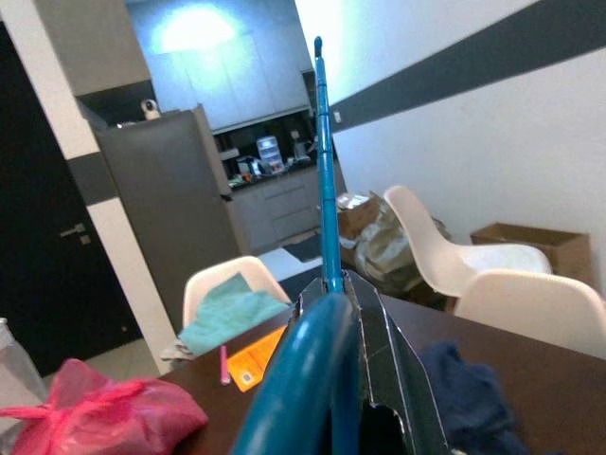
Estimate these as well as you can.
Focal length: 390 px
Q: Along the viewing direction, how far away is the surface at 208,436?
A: 0.474 m
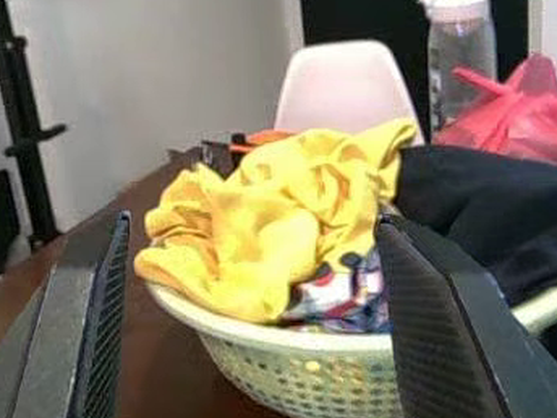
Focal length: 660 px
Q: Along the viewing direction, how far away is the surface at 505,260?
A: 0.379 m
